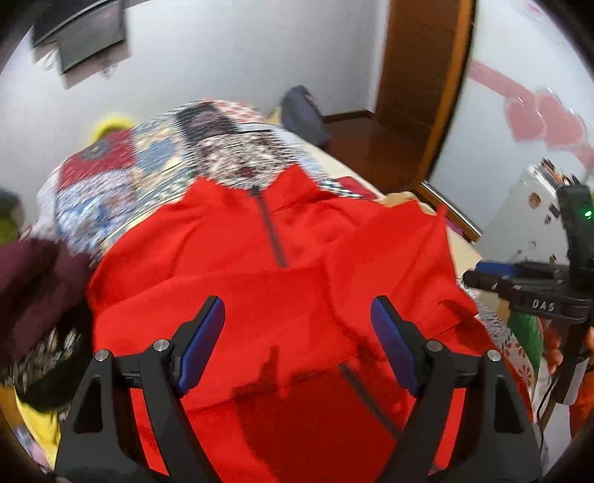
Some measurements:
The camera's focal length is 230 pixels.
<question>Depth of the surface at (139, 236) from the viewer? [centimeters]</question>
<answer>26.0</answer>
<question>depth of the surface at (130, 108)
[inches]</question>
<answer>33.5</answer>
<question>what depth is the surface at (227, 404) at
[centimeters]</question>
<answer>17.0</answer>
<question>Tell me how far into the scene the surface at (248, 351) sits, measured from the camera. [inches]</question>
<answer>8.4</answer>
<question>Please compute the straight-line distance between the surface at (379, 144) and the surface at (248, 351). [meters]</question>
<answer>1.738</answer>
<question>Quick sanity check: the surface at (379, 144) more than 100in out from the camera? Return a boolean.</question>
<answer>False</answer>
